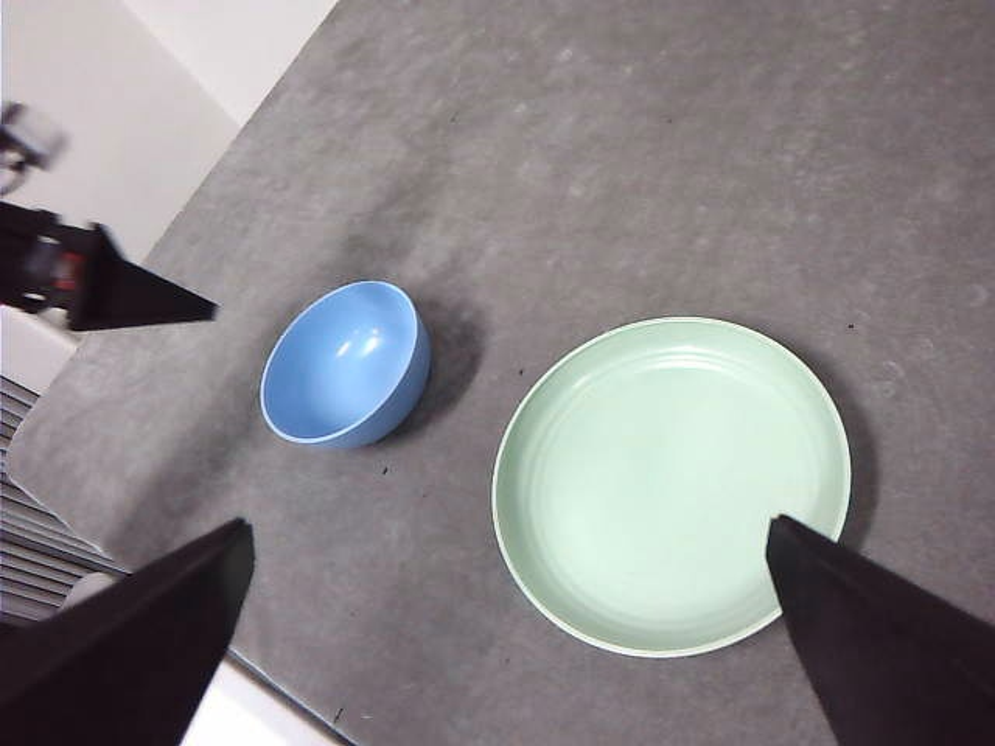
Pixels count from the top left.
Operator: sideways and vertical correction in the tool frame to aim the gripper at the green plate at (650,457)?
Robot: You'd move 0.084 m right and 0.129 m down.
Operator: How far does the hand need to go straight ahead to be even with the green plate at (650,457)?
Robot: Roughly 0.269 m.
